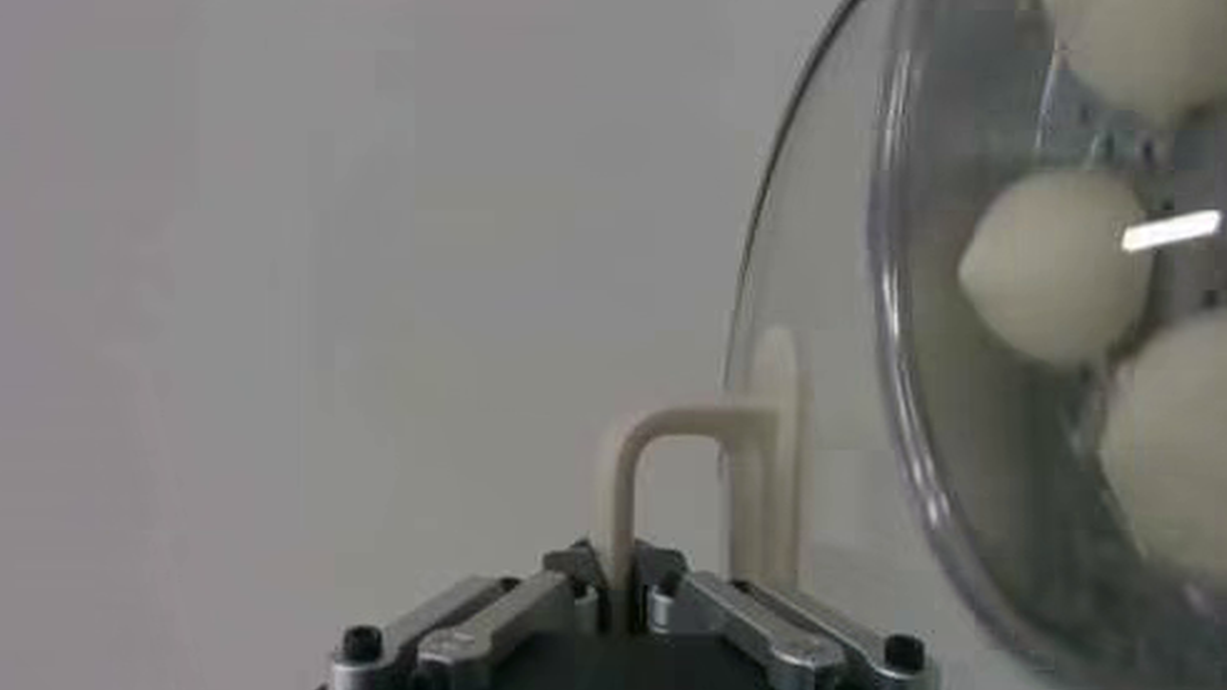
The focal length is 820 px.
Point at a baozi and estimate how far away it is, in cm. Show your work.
Position in the image: (1055, 266)
Endpoints: (998, 196), (1125, 323)
Size in pixels = √((1125 − 998)² + (323 − 196)²) = 180 px
Real size ≈ 6.4 cm
Distance = focal length × real size ÷ size in pixels = 820 × 6.4 ÷ 180 = 29.2 cm
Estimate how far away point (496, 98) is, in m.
0.575
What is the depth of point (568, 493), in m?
0.552
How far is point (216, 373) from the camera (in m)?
0.560
